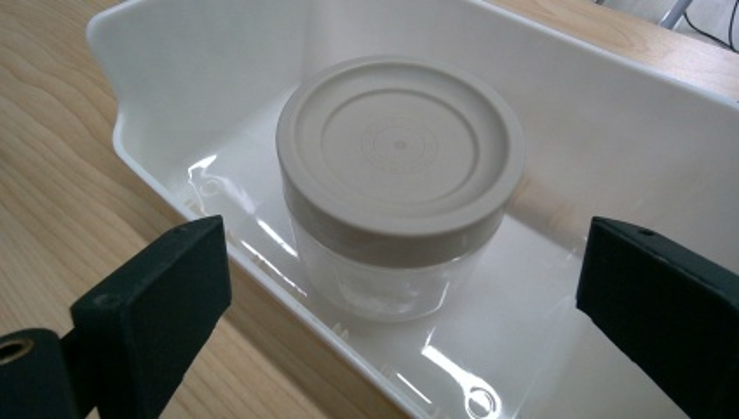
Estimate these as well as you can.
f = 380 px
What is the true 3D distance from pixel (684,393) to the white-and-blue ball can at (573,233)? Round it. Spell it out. not in this picture
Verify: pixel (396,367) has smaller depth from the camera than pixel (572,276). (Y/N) Y
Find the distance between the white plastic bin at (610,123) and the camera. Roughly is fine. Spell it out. one hundred sixty millimetres
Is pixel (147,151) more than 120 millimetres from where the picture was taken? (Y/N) Y
